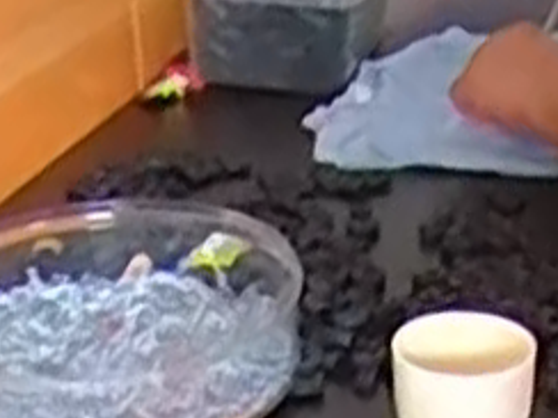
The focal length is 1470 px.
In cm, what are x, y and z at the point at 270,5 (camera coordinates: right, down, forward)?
(-0.7, -16.9, 122.4)

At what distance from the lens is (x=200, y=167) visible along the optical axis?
107.8 cm

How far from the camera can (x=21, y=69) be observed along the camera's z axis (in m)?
1.27

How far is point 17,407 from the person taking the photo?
72.3 cm

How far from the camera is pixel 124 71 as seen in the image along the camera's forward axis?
4.175 feet

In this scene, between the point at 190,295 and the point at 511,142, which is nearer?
the point at 190,295

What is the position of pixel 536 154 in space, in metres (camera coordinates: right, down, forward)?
(0.185, -0.039, 1.057)

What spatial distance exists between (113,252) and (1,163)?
1.480 ft

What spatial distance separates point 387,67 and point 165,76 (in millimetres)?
195

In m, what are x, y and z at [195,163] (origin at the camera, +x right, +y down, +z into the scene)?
(-0.062, -0.034, 1.083)

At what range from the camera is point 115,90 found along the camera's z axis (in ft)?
4.17

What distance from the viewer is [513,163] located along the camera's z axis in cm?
108.5

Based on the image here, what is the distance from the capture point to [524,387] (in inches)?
27.42

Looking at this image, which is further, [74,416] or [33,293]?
[33,293]

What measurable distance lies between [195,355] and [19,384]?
0.09 meters

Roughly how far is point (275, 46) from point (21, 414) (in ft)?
1.91

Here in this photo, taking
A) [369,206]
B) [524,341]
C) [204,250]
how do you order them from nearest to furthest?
[524,341], [204,250], [369,206]

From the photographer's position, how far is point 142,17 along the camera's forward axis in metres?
1.26

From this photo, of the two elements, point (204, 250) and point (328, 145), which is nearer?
point (204, 250)

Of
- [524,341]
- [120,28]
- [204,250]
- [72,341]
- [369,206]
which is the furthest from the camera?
[120,28]

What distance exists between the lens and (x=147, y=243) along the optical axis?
892mm

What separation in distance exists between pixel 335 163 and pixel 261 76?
19.6 centimetres

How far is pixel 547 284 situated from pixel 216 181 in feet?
0.98
